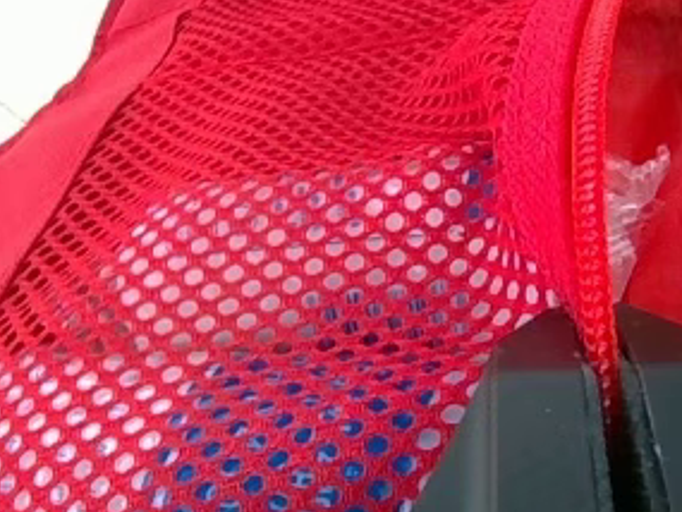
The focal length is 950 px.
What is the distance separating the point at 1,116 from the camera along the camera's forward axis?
215 mm

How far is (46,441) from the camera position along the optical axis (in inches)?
5.22

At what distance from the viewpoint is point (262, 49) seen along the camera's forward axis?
0.606ft

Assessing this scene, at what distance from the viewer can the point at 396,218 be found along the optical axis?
13.6 centimetres

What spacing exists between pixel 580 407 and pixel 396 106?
3.75 inches

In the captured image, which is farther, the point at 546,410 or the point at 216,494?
the point at 216,494

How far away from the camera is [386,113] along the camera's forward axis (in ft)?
0.515

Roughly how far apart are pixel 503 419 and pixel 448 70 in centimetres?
9.8

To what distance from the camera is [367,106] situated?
0.160 metres

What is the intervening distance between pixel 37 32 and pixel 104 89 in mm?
48

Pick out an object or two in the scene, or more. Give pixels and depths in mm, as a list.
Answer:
- zip [599,53]: 108 mm

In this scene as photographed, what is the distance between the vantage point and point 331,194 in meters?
0.144

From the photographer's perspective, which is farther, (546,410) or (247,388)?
(247,388)

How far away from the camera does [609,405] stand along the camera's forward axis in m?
0.074

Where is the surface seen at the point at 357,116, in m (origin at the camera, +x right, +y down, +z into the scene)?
(0.003, -0.023, 0.160)

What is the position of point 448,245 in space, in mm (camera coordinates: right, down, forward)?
(15, -1, 129)

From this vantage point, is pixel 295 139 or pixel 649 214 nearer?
pixel 649 214

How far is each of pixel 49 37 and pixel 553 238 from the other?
16.7 cm
